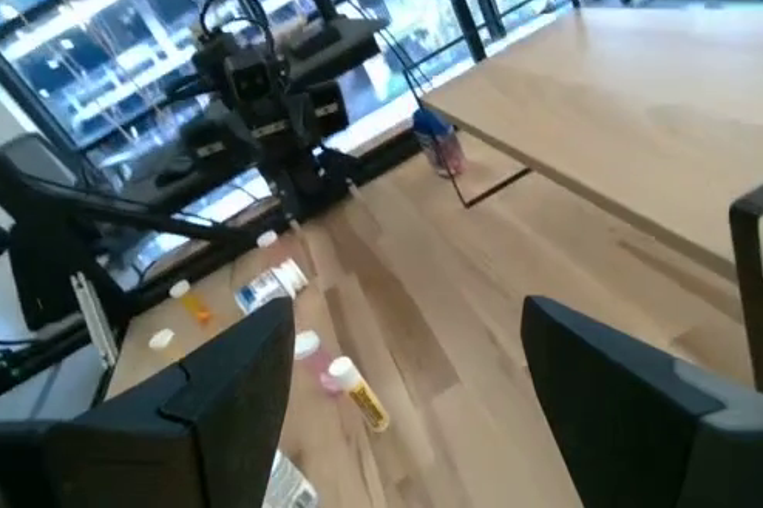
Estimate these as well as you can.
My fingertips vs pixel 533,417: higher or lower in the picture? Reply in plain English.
In the picture, the fingertips appear higher than pixel 533,417.
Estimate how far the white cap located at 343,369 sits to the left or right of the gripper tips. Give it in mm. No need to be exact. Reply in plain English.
The left/right displacement of the white cap located at 343,369 relative to the tool tip is 29 mm left.
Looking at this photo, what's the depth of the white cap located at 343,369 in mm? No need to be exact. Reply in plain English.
In camera coordinates, the white cap located at 343,369 has a depth of 363 mm.
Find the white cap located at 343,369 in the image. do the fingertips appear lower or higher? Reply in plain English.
The fingertips are higher in the image.
